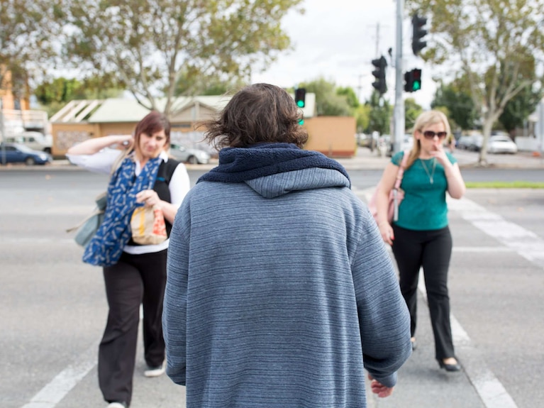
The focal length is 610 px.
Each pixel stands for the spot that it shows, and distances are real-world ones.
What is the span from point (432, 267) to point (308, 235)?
2.82 meters

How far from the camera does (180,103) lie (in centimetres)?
3706

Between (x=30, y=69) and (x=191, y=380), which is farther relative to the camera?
(x=30, y=69)

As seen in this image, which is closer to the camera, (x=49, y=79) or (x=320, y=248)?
(x=320, y=248)

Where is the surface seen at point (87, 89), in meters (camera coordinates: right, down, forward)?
(-9.74, -6.07, 32.24)

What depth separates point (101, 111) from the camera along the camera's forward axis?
44743 millimetres

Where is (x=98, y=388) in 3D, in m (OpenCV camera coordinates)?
(-1.20, 1.28, 4.24)

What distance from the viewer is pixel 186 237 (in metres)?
1.84

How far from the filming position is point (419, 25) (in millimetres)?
15229

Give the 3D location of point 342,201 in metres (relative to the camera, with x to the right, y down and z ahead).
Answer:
(0.20, -0.01, 1.78)

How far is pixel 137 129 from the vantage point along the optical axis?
149 inches

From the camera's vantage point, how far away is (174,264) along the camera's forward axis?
1871 millimetres

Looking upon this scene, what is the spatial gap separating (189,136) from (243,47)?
12029 mm

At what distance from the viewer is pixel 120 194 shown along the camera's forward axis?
372cm

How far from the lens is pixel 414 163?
4.43 m

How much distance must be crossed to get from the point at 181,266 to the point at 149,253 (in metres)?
1.97

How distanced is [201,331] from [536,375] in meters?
3.44

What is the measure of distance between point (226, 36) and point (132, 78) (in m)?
6.11

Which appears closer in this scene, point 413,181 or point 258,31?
point 413,181

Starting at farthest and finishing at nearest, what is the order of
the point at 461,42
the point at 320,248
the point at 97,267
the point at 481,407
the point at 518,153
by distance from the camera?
the point at 518,153 → the point at 461,42 → the point at 97,267 → the point at 481,407 → the point at 320,248

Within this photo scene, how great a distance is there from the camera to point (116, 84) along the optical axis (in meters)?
31.0

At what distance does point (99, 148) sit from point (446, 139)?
7.90ft

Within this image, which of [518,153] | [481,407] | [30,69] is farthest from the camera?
[518,153]
